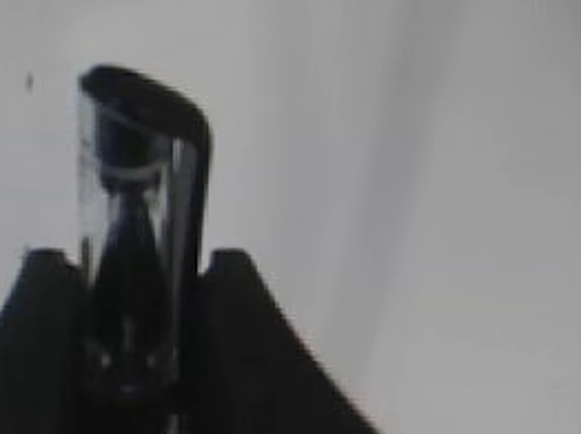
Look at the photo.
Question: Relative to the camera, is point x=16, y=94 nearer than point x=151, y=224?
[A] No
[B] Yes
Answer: A

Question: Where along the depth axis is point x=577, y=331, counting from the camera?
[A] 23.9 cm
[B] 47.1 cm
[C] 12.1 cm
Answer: A

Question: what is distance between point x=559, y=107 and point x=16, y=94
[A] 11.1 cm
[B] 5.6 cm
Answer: A

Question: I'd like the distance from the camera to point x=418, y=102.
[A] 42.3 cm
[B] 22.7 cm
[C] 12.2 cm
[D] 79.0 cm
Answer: B

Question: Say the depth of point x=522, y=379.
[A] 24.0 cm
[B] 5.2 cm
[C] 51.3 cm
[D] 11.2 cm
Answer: A

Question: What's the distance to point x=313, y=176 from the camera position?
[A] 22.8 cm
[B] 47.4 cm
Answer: A

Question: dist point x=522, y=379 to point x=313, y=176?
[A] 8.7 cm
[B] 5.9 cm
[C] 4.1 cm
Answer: B

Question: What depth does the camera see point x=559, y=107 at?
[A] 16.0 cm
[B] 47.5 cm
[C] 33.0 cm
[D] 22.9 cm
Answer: D

